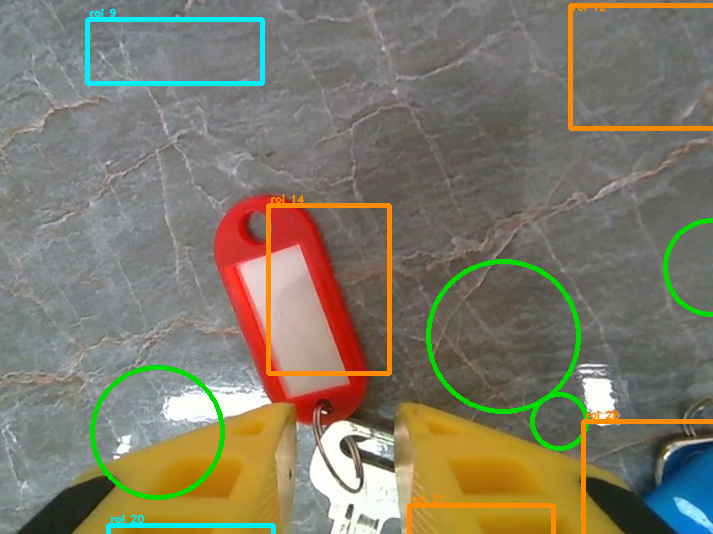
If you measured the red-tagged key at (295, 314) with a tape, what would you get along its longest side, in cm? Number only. 4.9
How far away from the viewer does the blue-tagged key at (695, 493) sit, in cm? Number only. 8.5
